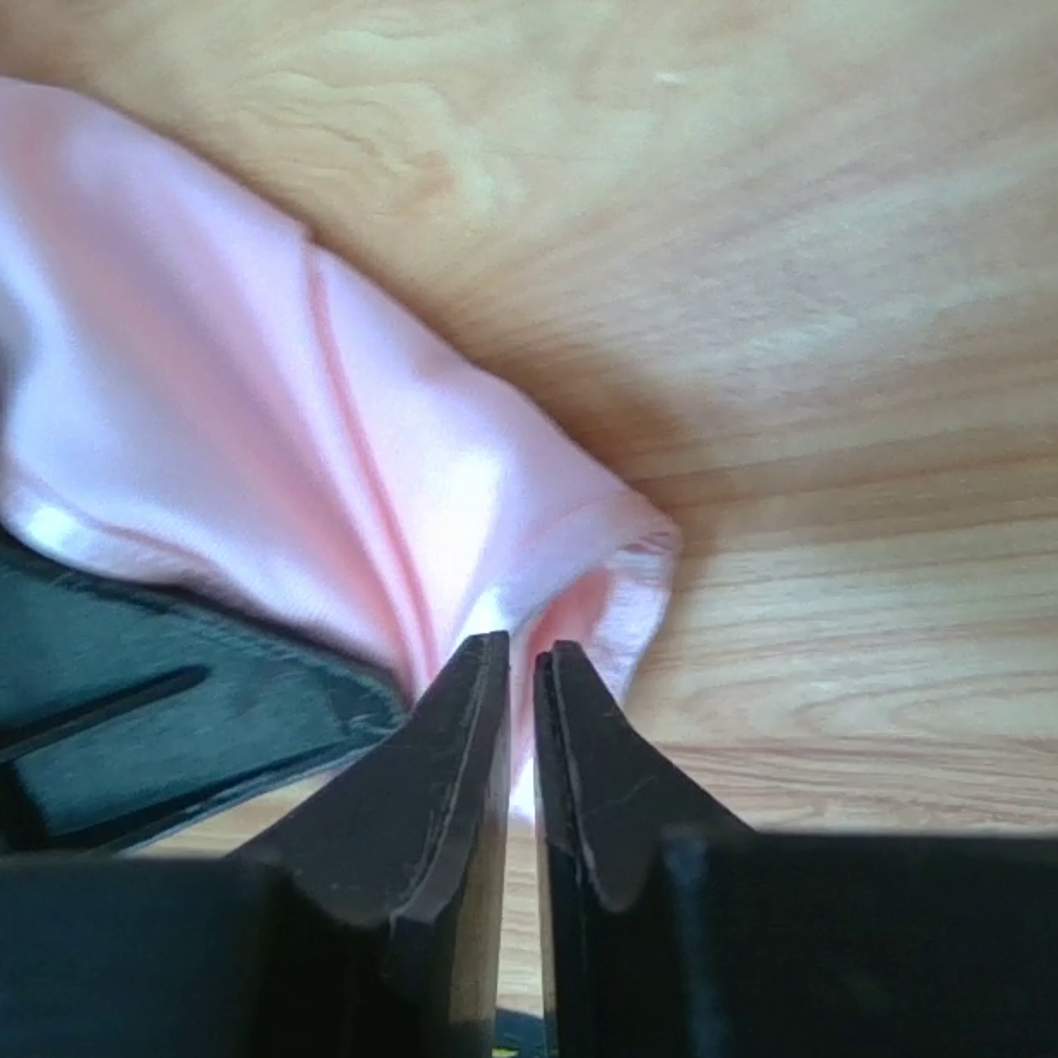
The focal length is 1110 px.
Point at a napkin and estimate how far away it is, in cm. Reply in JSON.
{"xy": [210, 408], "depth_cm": 19.1}
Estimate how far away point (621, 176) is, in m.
0.160
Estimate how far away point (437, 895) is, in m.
0.069
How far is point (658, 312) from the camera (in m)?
0.164
